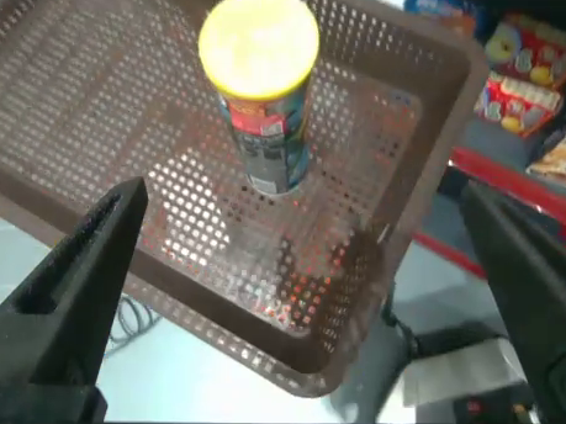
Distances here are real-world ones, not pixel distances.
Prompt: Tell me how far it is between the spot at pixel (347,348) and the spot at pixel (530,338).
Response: 24 cm

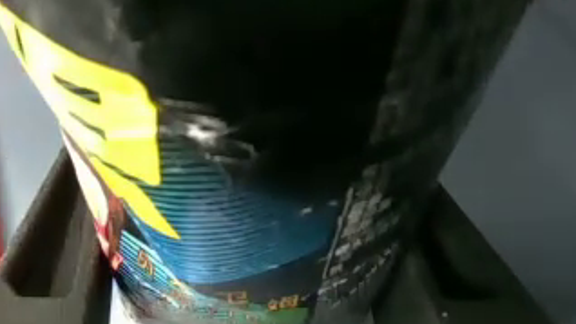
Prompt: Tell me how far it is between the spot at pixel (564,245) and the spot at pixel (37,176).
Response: 23 cm

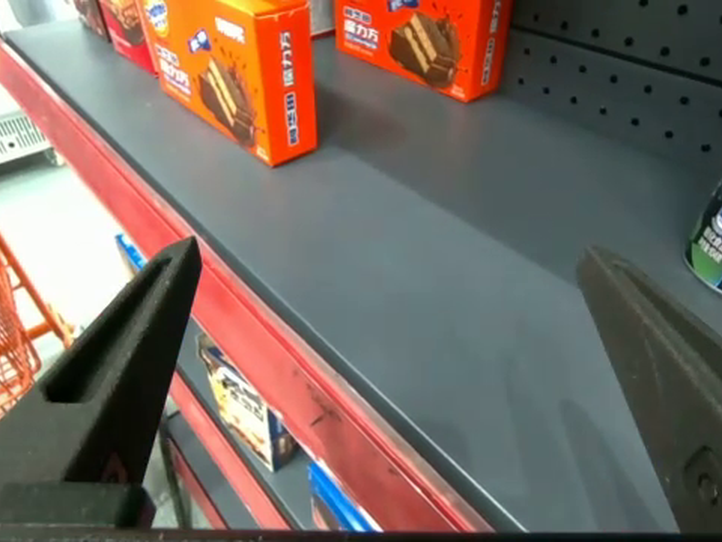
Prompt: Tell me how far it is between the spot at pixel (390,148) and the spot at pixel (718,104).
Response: 22 cm

